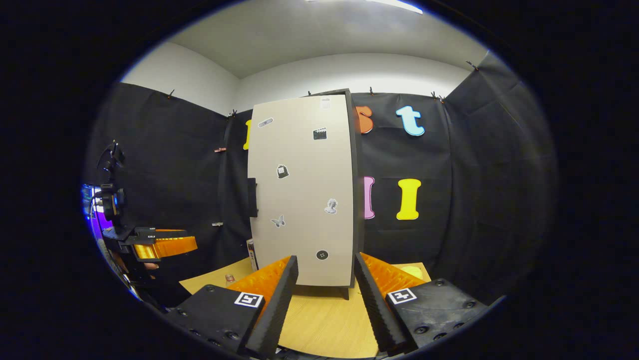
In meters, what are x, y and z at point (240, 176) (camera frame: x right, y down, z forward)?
(-0.649, -0.066, 1.186)

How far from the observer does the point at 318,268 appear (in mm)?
499

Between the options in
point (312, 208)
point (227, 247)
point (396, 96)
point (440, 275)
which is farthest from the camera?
point (227, 247)

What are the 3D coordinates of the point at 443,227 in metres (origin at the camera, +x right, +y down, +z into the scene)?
(0.817, 0.331, 0.811)

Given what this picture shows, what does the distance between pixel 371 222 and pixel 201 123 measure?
1.67m

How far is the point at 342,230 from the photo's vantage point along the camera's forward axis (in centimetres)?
47.7

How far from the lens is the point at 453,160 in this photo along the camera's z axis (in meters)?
0.80

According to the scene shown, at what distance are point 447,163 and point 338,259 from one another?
974mm

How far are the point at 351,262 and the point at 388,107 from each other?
3.627 ft

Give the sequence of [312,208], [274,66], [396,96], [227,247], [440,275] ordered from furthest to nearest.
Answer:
[274,66], [227,247], [396,96], [440,275], [312,208]

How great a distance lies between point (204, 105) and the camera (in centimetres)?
112.5

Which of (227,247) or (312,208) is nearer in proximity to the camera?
(312,208)

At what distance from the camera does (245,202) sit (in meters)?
1.15

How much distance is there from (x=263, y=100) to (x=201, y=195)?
1.17 m

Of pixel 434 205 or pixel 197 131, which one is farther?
pixel 197 131

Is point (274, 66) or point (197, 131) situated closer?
point (197, 131)

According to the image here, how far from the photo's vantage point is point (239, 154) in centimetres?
121.5

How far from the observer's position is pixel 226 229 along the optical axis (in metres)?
1.17

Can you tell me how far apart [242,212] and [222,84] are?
169.0 cm

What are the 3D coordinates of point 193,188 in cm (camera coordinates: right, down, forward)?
(-99.4, 4.2, 97.6)

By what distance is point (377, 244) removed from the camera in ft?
3.04

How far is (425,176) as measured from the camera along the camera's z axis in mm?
873

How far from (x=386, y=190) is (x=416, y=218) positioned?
29.0cm
